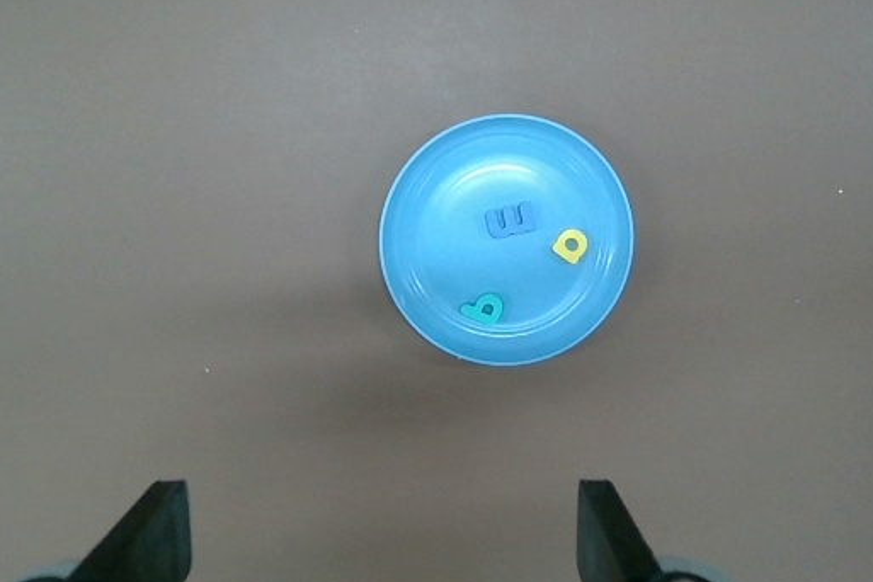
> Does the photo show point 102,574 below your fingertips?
Yes
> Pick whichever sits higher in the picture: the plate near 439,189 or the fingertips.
The plate near 439,189
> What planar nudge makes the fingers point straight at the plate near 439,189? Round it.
Right by 2 cm and up by 7 cm
